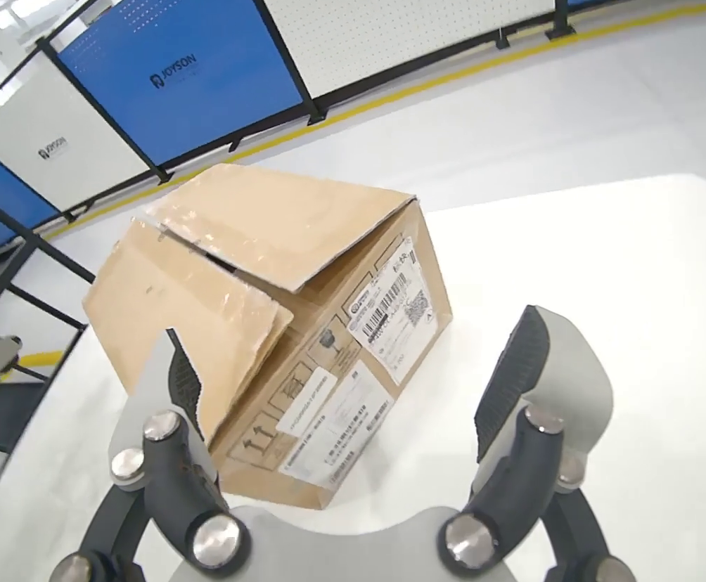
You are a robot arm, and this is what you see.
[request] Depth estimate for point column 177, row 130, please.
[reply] Close to 2528 millimetres.
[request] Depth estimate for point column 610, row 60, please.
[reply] Close to 1488 millimetres.
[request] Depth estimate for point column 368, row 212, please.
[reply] Close to 239 millimetres.
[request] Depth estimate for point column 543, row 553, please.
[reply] Close to 227 millimetres.
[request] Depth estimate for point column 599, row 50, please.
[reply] Close to 1559 millimetres.
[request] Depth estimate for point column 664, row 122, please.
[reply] Close to 1182 millimetres.
